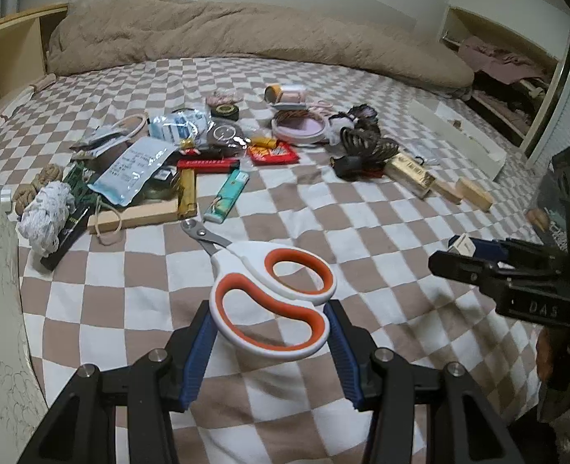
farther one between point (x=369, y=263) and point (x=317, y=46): Point (x=317, y=46).
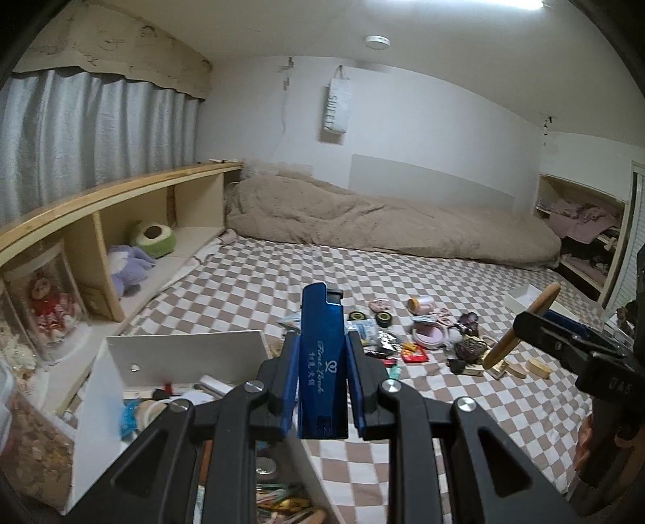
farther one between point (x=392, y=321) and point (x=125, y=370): Point (x=392, y=321).
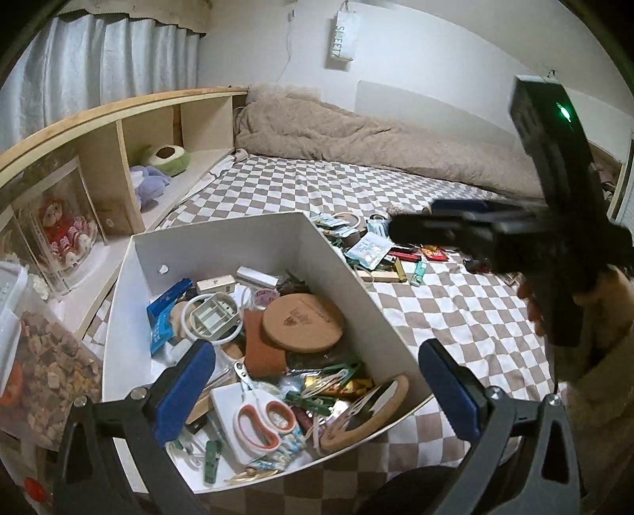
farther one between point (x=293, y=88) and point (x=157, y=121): Point (x=293, y=88).
